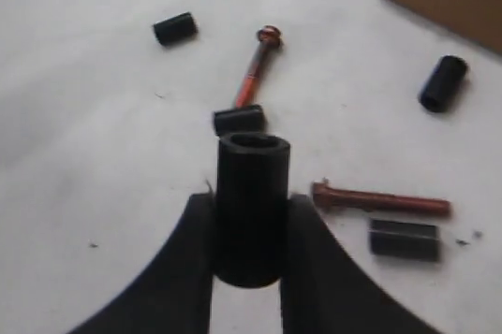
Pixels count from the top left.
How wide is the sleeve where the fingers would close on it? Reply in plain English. The sleeve measures 1.6 centimeters across.
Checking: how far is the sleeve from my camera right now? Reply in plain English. The distance from the camera to the sleeve comes out to 10.0 centimeters.
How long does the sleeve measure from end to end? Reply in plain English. The object referred to as the sleeve is roughly 3.6 centimeters long.
